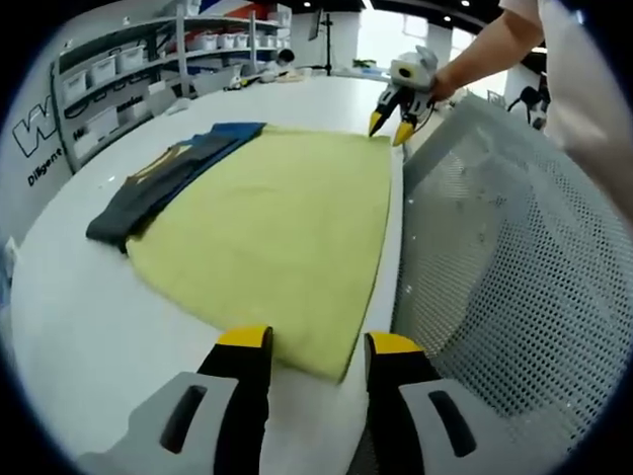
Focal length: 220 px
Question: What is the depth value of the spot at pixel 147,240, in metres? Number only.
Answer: 0.18

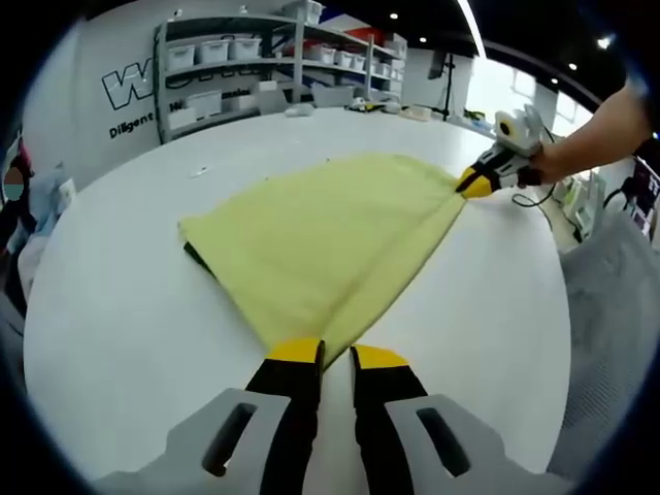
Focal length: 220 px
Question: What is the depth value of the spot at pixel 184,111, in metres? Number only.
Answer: 1.28

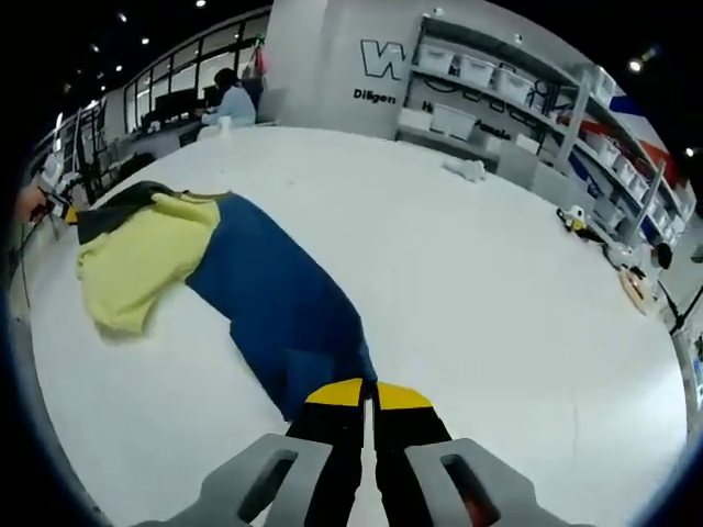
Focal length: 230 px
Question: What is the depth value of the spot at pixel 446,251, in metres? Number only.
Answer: 0.31

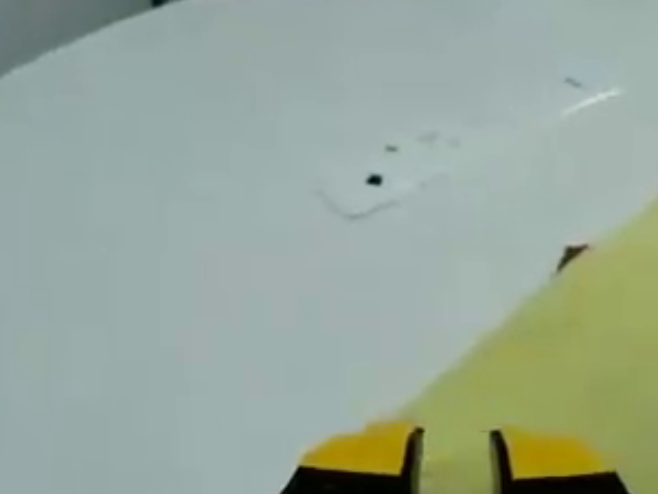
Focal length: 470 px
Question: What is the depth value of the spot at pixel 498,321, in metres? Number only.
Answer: 0.20

